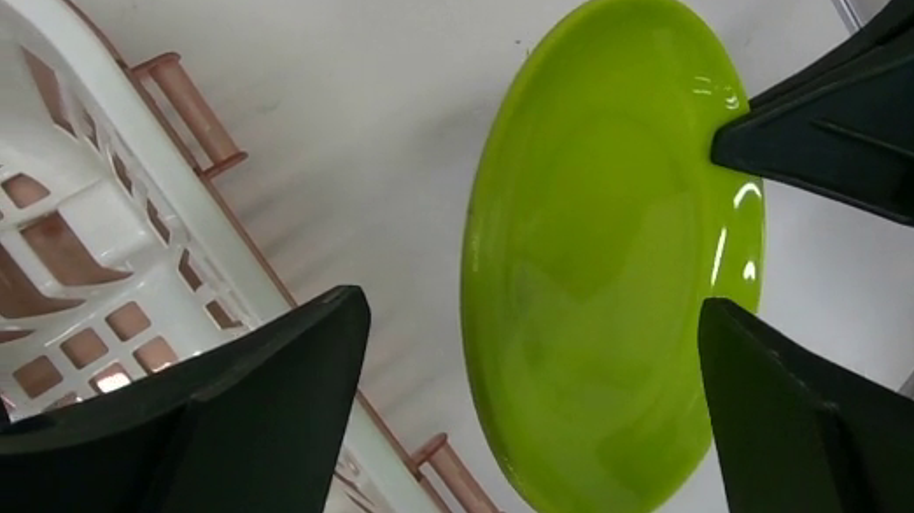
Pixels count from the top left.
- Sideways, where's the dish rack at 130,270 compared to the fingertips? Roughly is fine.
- Best guess: 20 cm to the left.
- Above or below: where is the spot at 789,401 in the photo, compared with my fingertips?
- The spot at 789,401 appears below the fingertips in the photo.
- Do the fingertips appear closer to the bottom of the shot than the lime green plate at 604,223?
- Yes.
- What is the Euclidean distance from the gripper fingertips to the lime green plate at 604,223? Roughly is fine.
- Estimated at 6 cm.
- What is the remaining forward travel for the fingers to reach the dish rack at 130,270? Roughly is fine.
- 11 cm forward.
